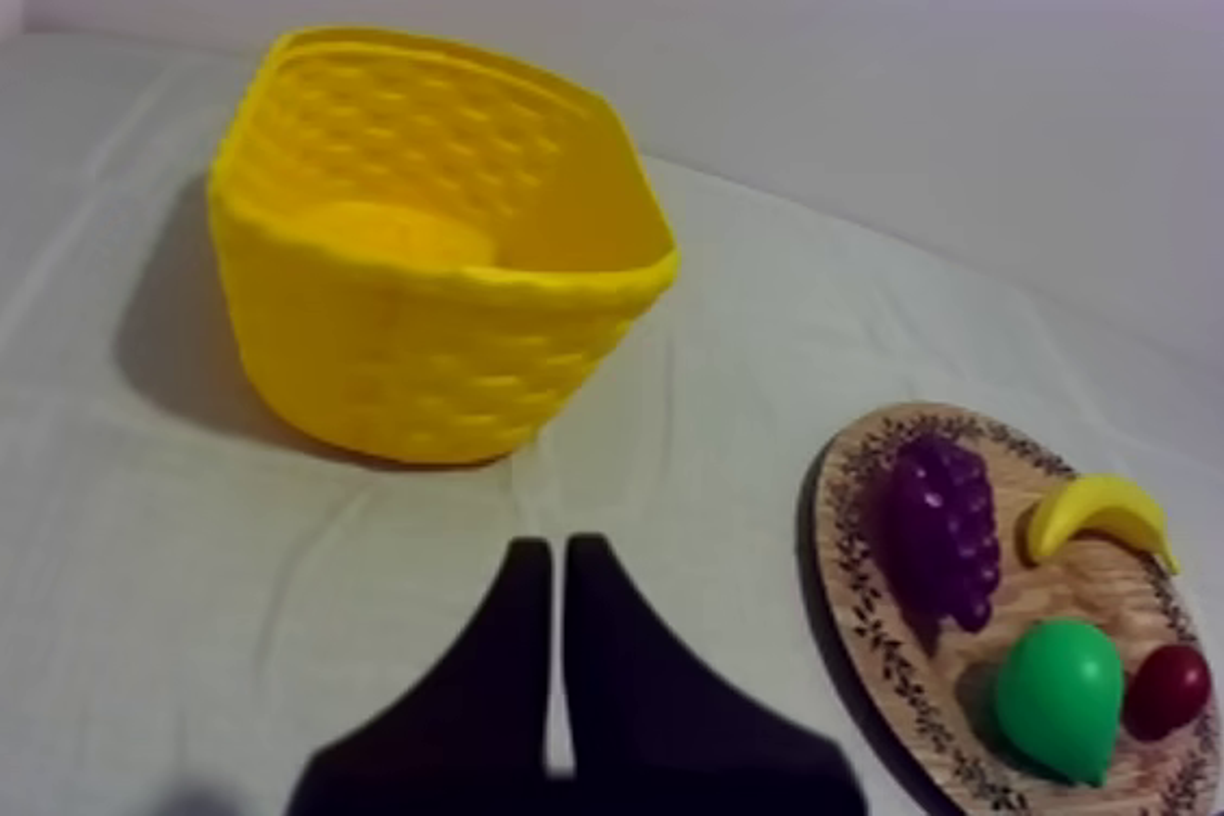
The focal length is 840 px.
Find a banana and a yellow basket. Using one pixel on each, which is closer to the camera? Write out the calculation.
Banana: pixel (1101, 502), depth ≈ 45.2 cm
Yellow basket: pixel (387, 317), depth ≈ 28.5 cm
Compare the depths: 28.5 < 45.2
Answer: yellow basket
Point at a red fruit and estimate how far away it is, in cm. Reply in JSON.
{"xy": [1166, 697], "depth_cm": 34.7}
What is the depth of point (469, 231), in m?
0.503
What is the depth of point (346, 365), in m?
0.306
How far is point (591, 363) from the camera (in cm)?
33.3
